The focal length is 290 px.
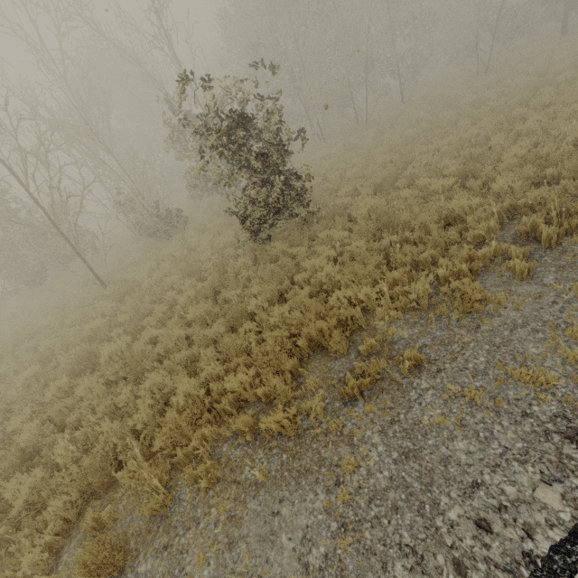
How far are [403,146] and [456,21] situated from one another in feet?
45.1

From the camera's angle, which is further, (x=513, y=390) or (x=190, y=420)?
(x=190, y=420)

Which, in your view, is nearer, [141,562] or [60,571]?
[141,562]

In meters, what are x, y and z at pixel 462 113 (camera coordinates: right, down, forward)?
(7.87, -7.95, 13.09)

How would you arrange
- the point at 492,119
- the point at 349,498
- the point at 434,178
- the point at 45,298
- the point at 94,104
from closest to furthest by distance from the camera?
the point at 349,498 → the point at 434,178 → the point at 492,119 → the point at 45,298 → the point at 94,104

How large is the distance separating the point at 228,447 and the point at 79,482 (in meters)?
2.39

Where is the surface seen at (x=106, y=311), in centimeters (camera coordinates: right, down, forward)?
(-647, 78, 1023)

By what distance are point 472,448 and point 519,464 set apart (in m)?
0.40

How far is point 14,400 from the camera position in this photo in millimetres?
7492

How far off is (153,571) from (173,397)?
7.04ft

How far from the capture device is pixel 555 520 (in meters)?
2.48

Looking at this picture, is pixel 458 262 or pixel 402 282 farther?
pixel 402 282

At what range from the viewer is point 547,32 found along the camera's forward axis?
24578mm

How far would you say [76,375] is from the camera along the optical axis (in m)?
7.93

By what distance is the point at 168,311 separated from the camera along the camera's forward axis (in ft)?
28.9

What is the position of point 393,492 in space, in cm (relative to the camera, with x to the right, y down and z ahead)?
(112, 218, 310)

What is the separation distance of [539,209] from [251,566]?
25.4 ft

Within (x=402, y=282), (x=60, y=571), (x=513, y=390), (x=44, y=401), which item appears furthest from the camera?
(x=44, y=401)

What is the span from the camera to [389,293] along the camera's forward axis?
225 inches

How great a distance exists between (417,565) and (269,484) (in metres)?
1.75

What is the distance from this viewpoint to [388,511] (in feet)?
9.78

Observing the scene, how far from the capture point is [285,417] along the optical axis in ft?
13.7

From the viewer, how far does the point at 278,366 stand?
506 cm
